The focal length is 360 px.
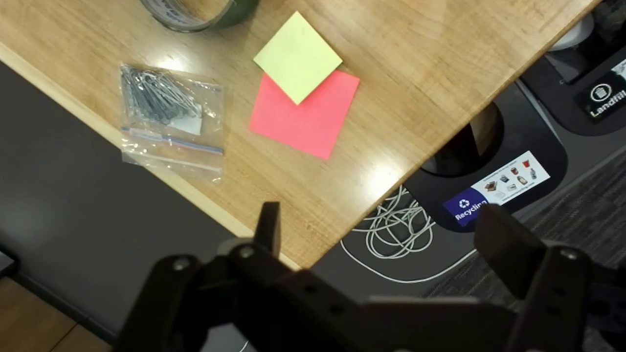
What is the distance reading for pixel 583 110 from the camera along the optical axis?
0.689 m

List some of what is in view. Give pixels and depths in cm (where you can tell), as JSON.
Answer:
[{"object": "clear zip bag", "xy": [168, 121]}, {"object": "recycling bin", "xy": [435, 215], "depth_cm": 83.8}]

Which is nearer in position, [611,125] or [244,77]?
[244,77]

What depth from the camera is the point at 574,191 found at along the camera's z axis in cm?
127.3

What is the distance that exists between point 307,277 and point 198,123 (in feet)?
0.890

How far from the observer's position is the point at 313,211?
0.349m

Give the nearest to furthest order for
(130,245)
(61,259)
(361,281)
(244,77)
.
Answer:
(244,77) < (361,281) < (130,245) < (61,259)

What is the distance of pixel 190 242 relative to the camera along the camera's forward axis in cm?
171.4

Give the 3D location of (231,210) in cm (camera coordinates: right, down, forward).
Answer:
(-8.5, 3.5, 37.0)

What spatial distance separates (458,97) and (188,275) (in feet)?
0.812

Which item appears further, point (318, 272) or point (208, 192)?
point (318, 272)

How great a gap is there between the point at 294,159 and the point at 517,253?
0.735 ft

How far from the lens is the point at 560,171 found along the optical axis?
734 mm

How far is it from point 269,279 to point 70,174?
6.381 ft

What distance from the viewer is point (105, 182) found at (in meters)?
1.659

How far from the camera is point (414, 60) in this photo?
0.274 metres

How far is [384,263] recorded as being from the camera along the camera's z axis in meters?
1.585

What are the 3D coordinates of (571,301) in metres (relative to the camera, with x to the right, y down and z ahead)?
(0.062, 0.030, 0.086)
